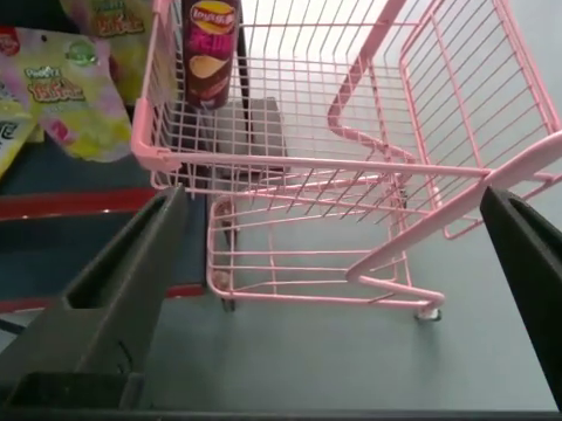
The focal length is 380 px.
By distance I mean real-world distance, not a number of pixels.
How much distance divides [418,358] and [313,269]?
0.380 meters

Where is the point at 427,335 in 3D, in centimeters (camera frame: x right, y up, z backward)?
(41.8, -35.5, -106.7)

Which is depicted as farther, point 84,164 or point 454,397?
point 454,397

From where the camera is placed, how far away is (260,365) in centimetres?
104.0

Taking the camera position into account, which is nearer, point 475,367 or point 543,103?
point 543,103

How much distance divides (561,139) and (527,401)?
995mm

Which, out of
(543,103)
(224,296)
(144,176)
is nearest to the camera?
(543,103)

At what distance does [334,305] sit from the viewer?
109.4 centimetres

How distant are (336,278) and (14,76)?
856 mm

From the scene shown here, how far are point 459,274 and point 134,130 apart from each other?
1034mm

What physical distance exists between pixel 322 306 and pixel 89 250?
632mm

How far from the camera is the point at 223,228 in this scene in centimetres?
107.9

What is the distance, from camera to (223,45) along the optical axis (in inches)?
19.23

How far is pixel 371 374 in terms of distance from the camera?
103.5cm

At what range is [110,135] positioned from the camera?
61.7 cm

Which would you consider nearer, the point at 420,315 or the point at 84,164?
the point at 84,164

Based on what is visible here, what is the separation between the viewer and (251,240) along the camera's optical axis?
1165 millimetres

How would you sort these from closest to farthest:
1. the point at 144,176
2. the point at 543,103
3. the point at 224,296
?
the point at 543,103 < the point at 144,176 < the point at 224,296

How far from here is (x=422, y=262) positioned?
1.145 meters

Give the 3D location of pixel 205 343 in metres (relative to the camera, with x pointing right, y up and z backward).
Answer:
(-0.200, -0.359, -1.049)

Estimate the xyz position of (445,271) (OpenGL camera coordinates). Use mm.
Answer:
(498, -187, -1134)

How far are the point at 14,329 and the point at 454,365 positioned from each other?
1.161 metres

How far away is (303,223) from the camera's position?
3.864 ft
